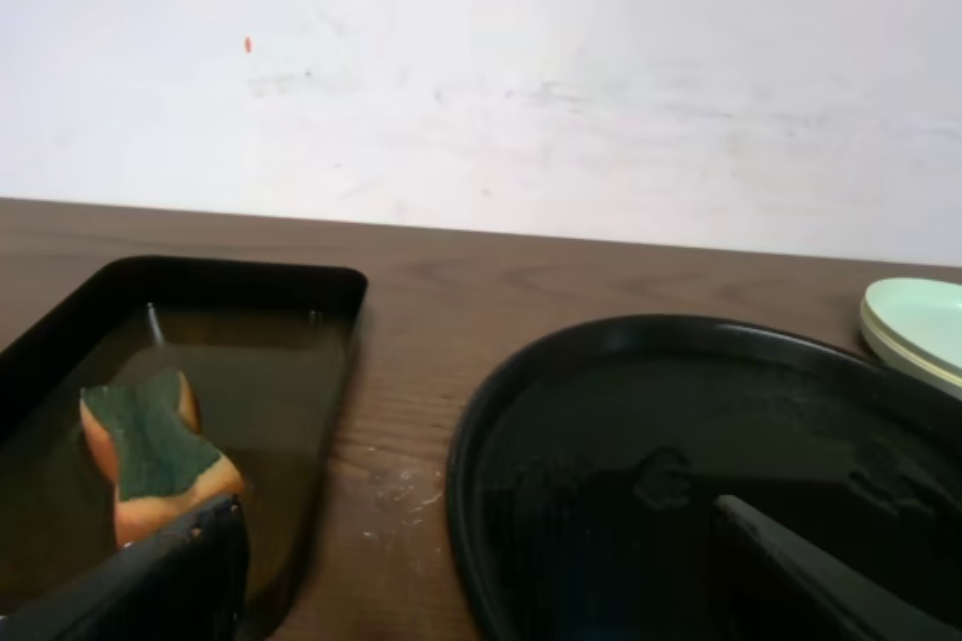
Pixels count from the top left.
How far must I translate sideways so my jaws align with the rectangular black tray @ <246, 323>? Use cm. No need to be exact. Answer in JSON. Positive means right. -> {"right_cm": -17}
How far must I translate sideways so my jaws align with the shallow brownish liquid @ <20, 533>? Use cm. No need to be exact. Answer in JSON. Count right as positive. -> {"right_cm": -21}
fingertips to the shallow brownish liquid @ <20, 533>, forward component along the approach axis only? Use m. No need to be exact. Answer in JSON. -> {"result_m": 0.12}
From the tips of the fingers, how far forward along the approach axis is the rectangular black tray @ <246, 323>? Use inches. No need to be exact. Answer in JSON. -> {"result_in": 12}
